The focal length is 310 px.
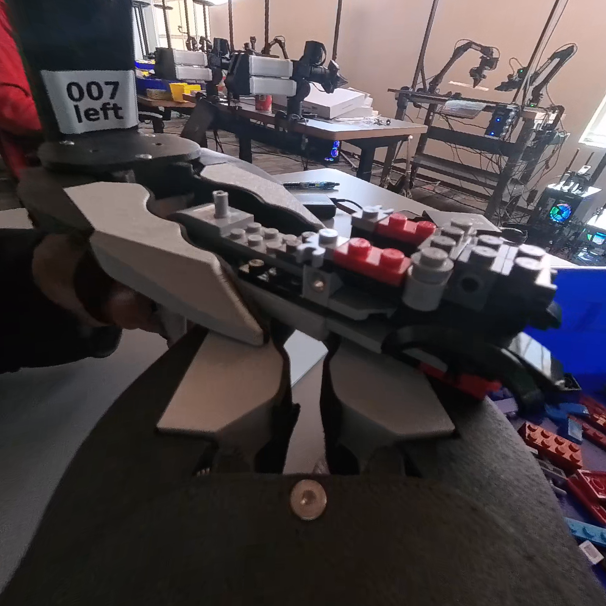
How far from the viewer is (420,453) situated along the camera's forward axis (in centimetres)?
6.2

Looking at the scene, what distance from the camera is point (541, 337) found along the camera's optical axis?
0.238 meters

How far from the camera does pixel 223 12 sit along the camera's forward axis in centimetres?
451.7

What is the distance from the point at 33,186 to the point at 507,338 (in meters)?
0.164

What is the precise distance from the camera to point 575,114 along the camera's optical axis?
2.632 meters

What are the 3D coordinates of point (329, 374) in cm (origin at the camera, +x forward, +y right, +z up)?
(7.8, 0.7, -1.8)

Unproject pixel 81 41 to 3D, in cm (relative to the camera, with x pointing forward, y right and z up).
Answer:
(13.0, -9.6, 11.4)

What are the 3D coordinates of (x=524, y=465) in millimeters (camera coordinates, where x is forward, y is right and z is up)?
(61, 44, -32)

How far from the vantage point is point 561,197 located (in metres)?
2.124

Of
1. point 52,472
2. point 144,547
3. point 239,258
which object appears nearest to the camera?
point 144,547

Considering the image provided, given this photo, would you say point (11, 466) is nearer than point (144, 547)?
No

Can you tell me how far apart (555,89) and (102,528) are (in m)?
4.016

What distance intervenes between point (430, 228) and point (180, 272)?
0.069 metres

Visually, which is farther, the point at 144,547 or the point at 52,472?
the point at 52,472

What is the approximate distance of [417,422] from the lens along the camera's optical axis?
68 millimetres

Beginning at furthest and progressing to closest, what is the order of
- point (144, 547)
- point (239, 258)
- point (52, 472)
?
point (52, 472) > point (239, 258) > point (144, 547)

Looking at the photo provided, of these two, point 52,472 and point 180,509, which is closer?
point 180,509

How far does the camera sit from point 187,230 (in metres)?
0.110

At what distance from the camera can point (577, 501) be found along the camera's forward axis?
185mm

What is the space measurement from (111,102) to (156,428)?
0.566 feet

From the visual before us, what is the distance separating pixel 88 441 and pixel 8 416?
205 mm

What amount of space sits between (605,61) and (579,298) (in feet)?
12.317

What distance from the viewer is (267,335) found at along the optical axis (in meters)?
0.088
